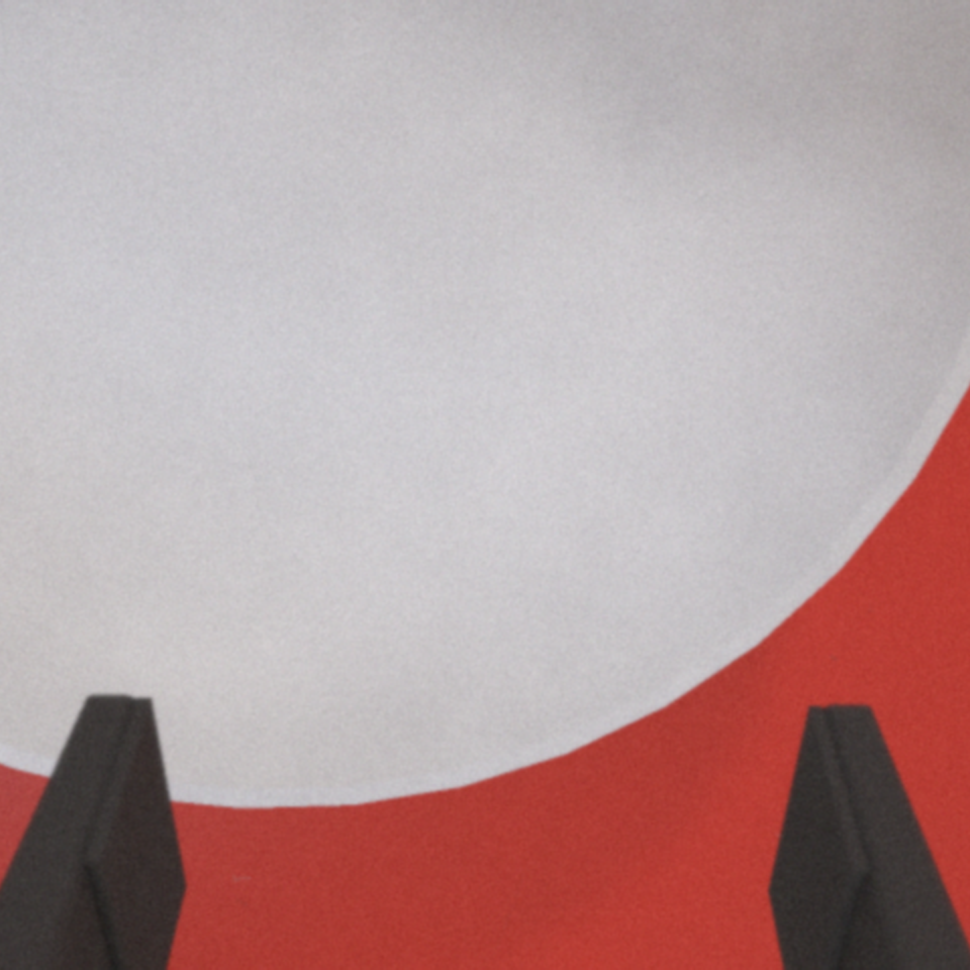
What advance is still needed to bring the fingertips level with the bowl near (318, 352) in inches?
3.2 inches
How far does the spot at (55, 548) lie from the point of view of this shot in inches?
6.8 inches
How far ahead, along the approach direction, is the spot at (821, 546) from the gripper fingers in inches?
2.0 inches
